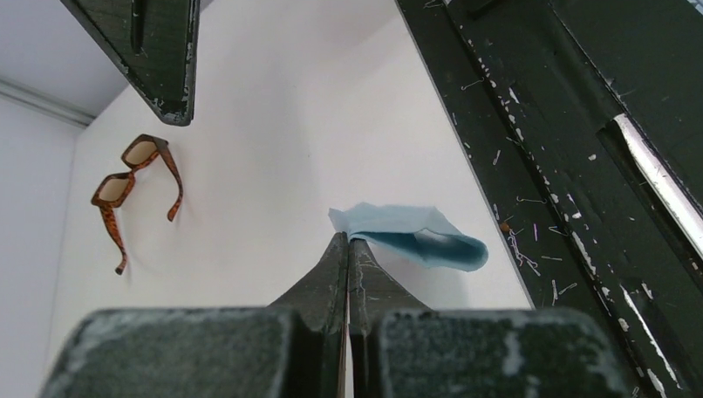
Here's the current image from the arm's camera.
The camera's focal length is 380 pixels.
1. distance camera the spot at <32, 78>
about 69.6 centimeters
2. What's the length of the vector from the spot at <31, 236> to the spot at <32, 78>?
about 29.8 centimeters
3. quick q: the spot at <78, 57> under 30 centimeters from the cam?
no
